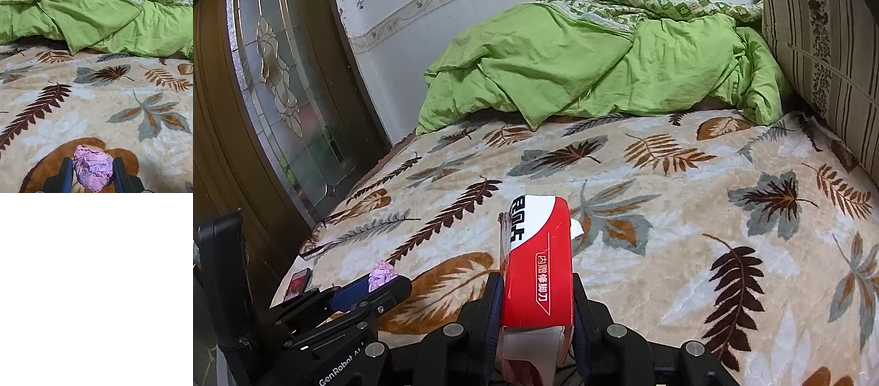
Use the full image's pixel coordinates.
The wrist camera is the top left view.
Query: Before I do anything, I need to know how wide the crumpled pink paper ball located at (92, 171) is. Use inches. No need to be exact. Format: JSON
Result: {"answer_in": 1}
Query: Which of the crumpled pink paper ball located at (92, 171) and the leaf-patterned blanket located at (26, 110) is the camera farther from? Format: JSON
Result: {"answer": "leaf-patterned blanket"}
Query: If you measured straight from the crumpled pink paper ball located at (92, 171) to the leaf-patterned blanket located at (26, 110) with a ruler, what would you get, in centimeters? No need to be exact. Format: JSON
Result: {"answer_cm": 23}
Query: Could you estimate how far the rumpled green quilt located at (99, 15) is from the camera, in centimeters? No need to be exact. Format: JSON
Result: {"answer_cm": 52}
